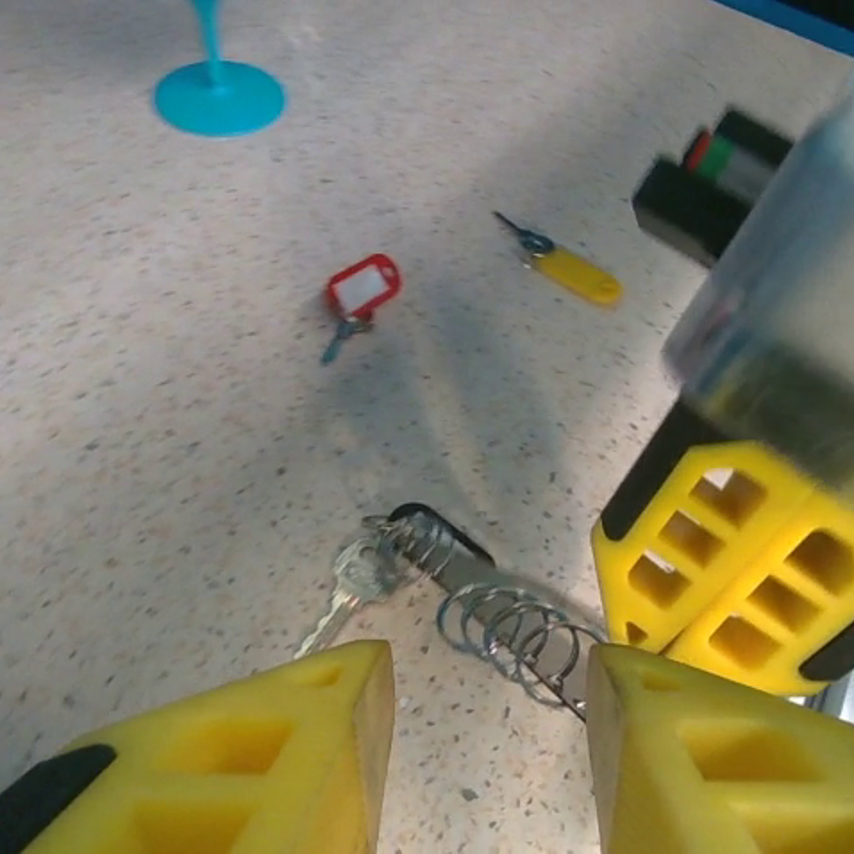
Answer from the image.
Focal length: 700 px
Query: If a robot asked for the item further right, in the camera's view, chose wrongly, which did it take, the silver key at (347, 586) or the yellow key at (567, 270)?
Result: the silver key
Query: If crop_x is updated from the yellow key at (567, 270)'s center x to the red key at (356, 292)'s center x, does the crop move toward the left or right?
Result: left
